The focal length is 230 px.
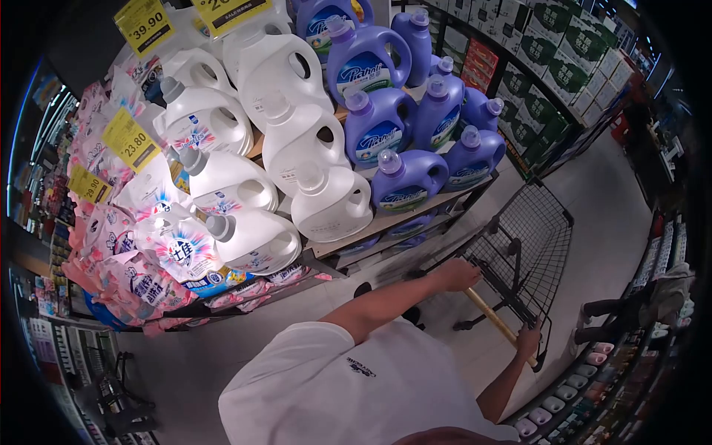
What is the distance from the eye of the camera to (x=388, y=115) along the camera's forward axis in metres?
0.524

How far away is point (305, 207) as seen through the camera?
504 millimetres

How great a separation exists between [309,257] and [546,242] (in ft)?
4.304

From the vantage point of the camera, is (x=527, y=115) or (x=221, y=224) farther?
(x=527, y=115)

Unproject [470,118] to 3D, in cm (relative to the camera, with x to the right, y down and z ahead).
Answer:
(39.4, -34.7, 66.9)

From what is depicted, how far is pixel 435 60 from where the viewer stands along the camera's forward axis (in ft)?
2.169

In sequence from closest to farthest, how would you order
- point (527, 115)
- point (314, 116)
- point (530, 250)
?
point (314, 116) < point (530, 250) < point (527, 115)

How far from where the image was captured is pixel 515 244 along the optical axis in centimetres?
136.1

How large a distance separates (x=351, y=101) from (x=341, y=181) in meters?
0.191

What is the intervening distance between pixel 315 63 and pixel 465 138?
17.01 inches

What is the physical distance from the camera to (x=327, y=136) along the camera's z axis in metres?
0.575

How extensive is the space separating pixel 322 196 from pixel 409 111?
1.215 feet

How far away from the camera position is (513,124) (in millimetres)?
1537

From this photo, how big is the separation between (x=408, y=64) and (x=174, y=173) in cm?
74.1

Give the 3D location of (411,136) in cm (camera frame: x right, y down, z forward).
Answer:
(16.8, -25.9, 67.3)

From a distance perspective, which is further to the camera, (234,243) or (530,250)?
(530,250)

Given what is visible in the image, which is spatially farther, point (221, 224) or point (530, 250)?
point (530, 250)

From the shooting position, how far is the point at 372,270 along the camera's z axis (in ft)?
5.119

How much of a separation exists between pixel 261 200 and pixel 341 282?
3.423 ft

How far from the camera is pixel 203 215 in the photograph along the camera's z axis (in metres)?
0.583

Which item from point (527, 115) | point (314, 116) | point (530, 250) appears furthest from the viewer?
point (527, 115)

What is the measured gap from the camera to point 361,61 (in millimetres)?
457

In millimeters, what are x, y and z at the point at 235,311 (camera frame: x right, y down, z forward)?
(-878, 665, 1372)
